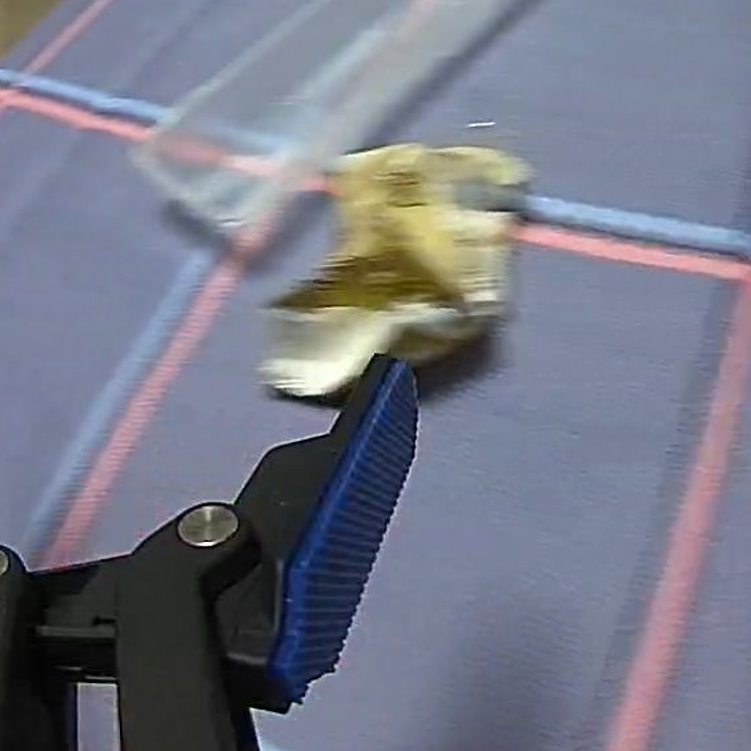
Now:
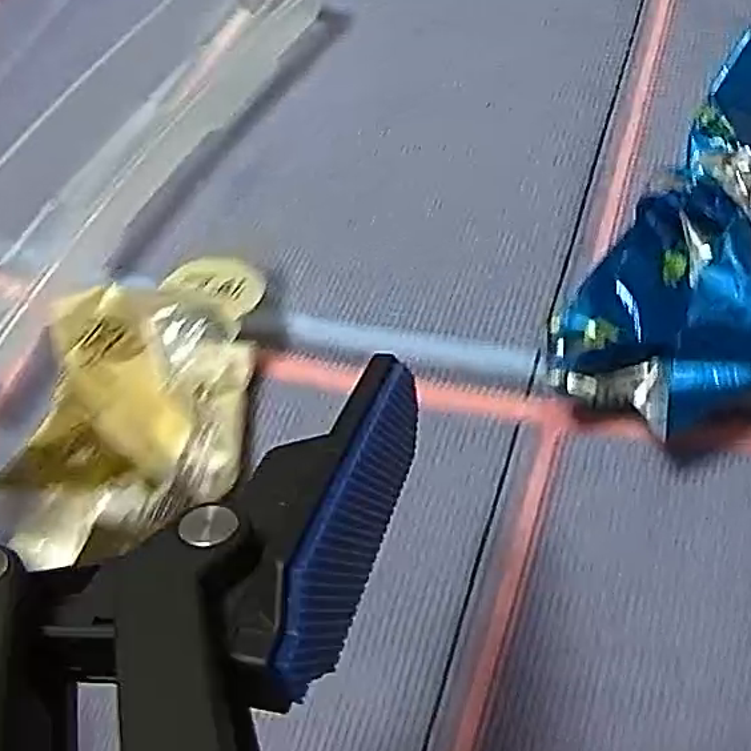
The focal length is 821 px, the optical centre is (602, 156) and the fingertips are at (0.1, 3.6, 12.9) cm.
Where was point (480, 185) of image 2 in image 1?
[679, 115]
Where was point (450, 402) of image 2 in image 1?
[672, 265]
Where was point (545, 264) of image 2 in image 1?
[734, 175]
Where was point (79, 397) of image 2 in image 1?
[384, 227]
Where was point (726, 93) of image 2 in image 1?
out of view
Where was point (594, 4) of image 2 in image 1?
out of view
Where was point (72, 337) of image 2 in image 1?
[368, 184]
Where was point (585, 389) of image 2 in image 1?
out of view
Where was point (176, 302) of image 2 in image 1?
[450, 171]
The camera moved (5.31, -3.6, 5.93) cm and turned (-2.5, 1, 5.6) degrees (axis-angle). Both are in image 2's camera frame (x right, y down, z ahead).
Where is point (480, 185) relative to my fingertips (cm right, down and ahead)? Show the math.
Match in image 1: (679, 115)
Lens distortion: small
Without the rotation = (679, 115) rotated by (2.5, -1, -5.6) degrees = (659, 72)
Shift in x = 659 − 480 = 179 px
Pixels from centre = 659 − 602 = 57 px
Depth = (focal length × move right − pixels from centre × move ahead) ÷ shift = (821 × 5.31 − 57 × 5.93) ÷ 179 = (4359.51 − 338.01) ÷ 179 = 4021.5 ÷ 179 = 22.5 cm
Right of the camera = (x − centre x) × depth ÷ focal length = (480 − 602) × 22.5 ÷ 821 = -3.3 cm
Down from the camera = (y − centre y) × depth ÷ focal length = (185 − 156) × 22.5 ÷ 821 = 0.8 cm
From the fingertips = (right, down, depth) − fingertips = (-3.3, 0.8, 22.5) − (0.1, 3.6, 12.9) = (-3.4, -2.8, 9.6) cm
Would closing now pinch that exact spot? no
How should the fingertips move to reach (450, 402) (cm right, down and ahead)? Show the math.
Match in image 1: (672, 265)
Lens distortion: small
Without the rotation = (672, 265) rotated by (2.5, -1, -5.6) degrees = (666, 222)
Shift in x = 666 − 450 = 216 px
Pixels from centre = 666 − 602 = 64 px
Depth = (focal length × move right − pixels from centre × move ahead) ÷ shift = (821 × 5.31 − 64 × 5.93) ÷ 216 = (4359.51 − 379.52) ÷ 216 = 3979.99 ÷ 216 = 18.4 cm
Right of the camera ≈ -3.6 cm
Down from the camera ≈ 5.8 cm
From the fingertips = (right, down, depth) − fingertips = (-3.6, 5.8, 18.4) − (0.1, 3.6, 12.9) = (-3.7, 2.2, 5.5) cm
Would closing now pinch that exact spot? no
